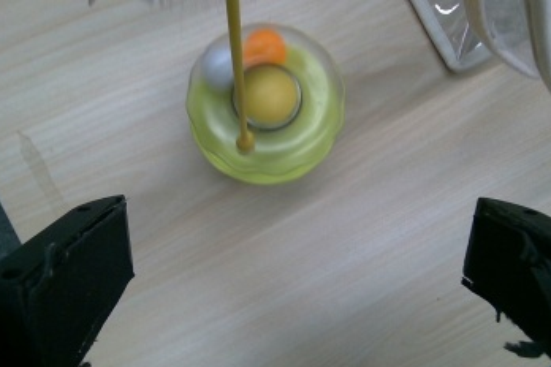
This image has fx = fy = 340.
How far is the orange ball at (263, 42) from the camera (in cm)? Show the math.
Physical size ≈ 1.9 cm
Endpoints: (263, 29), (265, 62)
Apparent size = √((265 - 263)² + (62 - 29)²) = 33 px
Distance = focal length × physical size / apparent size = 340 × 1.9 / 33 = 19.6 cm
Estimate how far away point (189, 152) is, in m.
0.232
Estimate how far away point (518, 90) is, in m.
0.255
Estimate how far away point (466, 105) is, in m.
0.251
